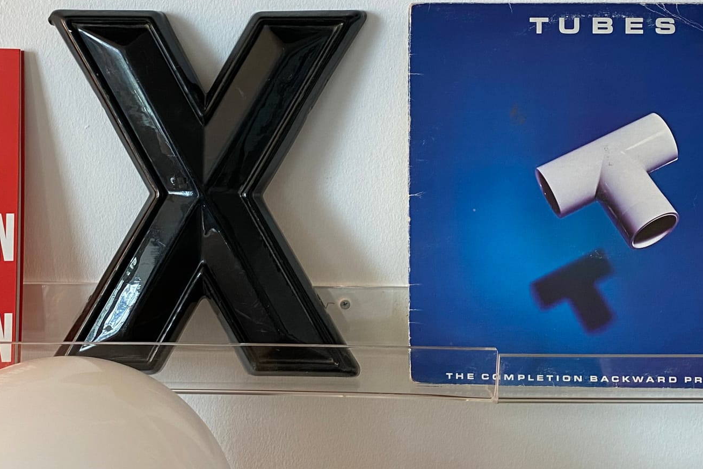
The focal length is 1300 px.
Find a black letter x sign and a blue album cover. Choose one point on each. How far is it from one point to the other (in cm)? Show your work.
Black letter x sign: pixel (209, 186), depth ~ 105.4 cm
Blue album cover: pixel (603, 193), depth ~ 105.8 cm
Gap in the image plane ~ 32.0 cm
Depth gap = 105.8 - 105.4 = 0.4 cm
Total distance = sqrt(gap in the image plane**2 + depth gap**2) = sqrt(32.0**2 + 0.4**2) = 32.0 cm
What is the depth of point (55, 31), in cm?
107.6
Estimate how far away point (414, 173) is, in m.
1.065
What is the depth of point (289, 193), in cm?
108.3
